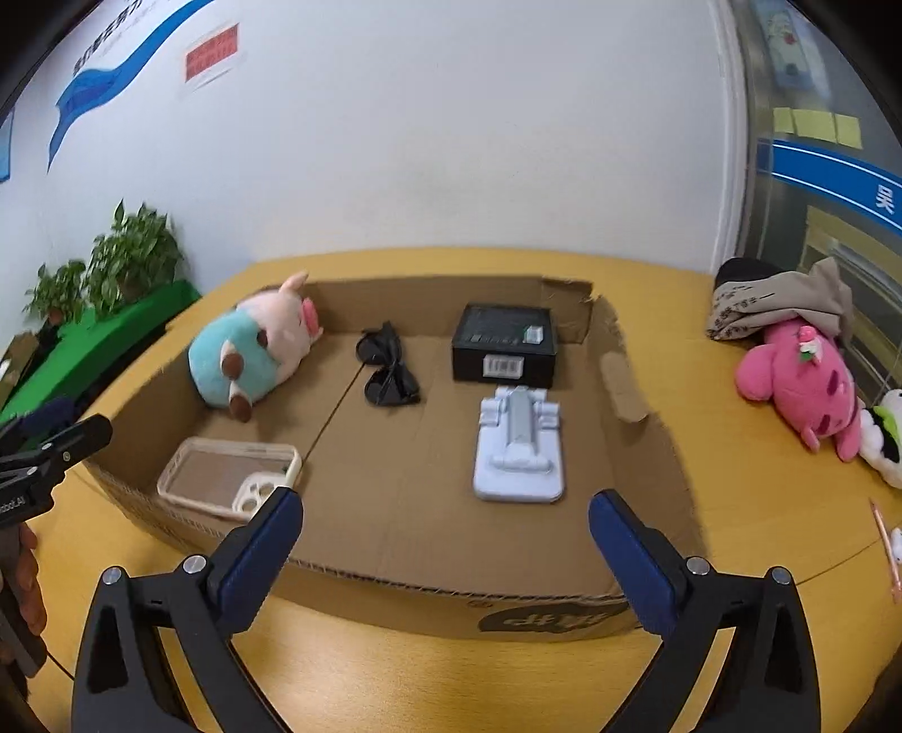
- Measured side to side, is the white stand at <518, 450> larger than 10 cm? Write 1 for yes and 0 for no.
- 0
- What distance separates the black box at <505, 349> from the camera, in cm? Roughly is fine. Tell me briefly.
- Looking through the camera, the black box at <505, 349> is about 32 cm away.
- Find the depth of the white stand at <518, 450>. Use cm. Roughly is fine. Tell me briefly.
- From the viewpoint of this photo, the white stand at <518, 450> is 25 cm away.
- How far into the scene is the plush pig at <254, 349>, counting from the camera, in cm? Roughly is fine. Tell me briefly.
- The plush pig at <254, 349> sits 31 cm from the camera.
